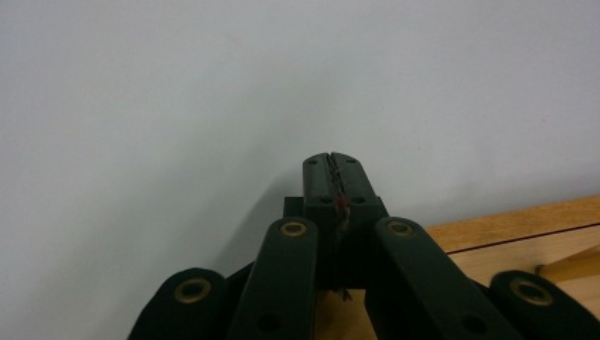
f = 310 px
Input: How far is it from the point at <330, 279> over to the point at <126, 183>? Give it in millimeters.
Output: about 94mm
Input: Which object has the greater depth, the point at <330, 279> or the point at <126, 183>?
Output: the point at <126, 183>
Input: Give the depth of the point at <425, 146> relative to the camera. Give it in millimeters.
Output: about 131mm
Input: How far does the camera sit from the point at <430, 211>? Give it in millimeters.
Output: about 120mm
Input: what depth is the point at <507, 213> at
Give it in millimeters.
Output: about 118mm
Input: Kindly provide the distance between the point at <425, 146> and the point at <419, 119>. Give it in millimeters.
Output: about 13mm
